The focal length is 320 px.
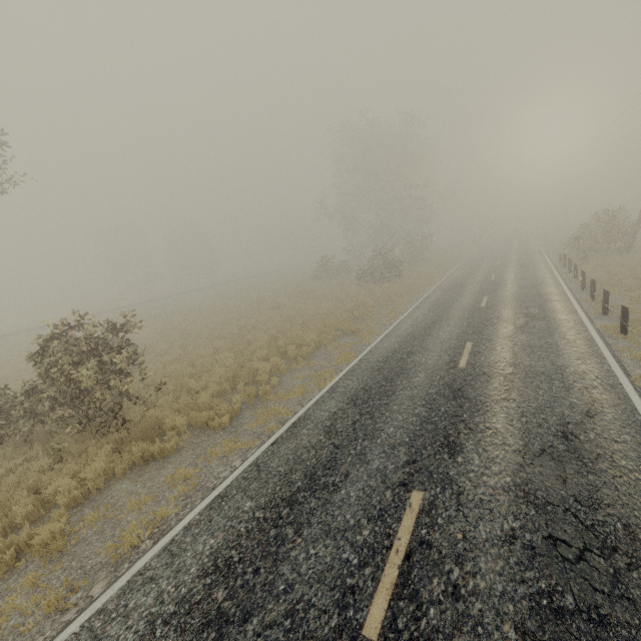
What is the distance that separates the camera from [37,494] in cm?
768

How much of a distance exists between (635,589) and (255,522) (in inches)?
194

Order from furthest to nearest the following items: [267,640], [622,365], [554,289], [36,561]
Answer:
[554,289] > [622,365] > [36,561] > [267,640]

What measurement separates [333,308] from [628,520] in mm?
17534

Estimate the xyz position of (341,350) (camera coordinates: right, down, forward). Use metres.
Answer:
(0.86, 1.24, 13.49)

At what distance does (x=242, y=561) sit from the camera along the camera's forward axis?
467cm

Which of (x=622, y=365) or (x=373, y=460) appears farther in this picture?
(x=622, y=365)

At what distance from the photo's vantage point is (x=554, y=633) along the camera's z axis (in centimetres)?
332

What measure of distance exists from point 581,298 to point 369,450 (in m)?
14.7

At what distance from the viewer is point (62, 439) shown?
960 centimetres

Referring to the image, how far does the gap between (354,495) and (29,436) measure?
10.5m

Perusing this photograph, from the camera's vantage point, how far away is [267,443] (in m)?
7.60

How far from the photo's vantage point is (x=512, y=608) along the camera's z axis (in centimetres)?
358

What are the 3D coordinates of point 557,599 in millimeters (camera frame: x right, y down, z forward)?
(2665, 3138, 3605)

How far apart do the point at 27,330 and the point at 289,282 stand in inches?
1099

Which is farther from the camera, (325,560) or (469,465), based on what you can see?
(469,465)

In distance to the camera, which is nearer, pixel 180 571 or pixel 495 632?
pixel 495 632

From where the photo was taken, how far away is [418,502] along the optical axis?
5.13 metres

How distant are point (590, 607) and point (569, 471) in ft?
7.41

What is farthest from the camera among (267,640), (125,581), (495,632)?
(125,581)

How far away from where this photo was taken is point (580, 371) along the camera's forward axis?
8438 mm
